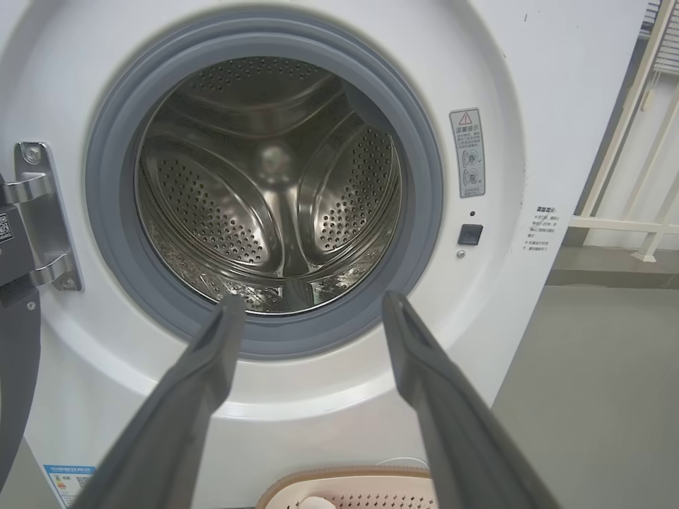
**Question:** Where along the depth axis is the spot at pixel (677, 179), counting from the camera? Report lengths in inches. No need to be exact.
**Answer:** About 59 inches.

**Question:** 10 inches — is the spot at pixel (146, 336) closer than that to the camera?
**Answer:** no

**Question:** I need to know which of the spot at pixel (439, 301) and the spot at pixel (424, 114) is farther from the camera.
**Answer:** I think the spot at pixel (439, 301).

